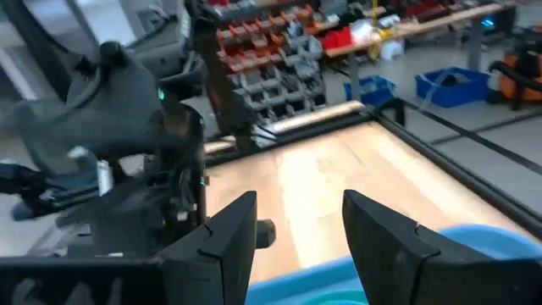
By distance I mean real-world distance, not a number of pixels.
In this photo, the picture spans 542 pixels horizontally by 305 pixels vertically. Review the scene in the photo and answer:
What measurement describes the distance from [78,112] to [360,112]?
71.5 centimetres

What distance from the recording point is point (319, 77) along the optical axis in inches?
90.52

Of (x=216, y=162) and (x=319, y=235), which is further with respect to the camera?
(x=216, y=162)

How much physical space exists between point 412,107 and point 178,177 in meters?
2.893

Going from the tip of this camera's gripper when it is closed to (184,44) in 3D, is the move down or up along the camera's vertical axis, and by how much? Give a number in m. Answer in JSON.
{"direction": "up", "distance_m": 0.125}

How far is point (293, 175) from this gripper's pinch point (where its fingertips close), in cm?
50.9

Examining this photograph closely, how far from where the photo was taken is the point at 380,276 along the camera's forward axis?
76mm

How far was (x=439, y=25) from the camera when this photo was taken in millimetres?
2192

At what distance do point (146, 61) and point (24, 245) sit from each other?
2822mm

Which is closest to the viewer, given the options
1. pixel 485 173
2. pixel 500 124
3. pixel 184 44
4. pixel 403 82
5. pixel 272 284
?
pixel 184 44

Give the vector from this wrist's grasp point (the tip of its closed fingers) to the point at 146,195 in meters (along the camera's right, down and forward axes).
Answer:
(-0.096, 0.009, 0.076)

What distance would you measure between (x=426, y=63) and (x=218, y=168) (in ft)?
11.954

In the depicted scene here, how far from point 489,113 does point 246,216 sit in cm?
279.0

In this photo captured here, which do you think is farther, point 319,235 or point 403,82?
point 403,82

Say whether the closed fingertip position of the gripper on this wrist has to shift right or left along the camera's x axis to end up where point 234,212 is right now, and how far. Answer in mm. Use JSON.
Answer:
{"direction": "left", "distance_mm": 22}

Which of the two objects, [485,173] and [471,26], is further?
[471,26]

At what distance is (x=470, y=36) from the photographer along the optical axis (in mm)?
2592

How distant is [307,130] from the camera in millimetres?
772

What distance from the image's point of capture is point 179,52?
25.5 cm

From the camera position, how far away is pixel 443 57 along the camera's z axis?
3493mm

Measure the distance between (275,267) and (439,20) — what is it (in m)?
2.600

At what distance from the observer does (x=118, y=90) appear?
17.4 cm

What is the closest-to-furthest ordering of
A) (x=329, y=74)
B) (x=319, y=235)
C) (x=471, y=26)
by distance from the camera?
(x=319, y=235)
(x=471, y=26)
(x=329, y=74)

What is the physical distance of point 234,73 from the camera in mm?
2257

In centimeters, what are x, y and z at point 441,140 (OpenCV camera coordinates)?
(127.6, -10.6, 203.7)

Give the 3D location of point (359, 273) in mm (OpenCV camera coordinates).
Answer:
(29, 39, 90)

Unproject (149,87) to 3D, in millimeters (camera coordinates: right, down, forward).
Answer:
(-79, -43, 174)
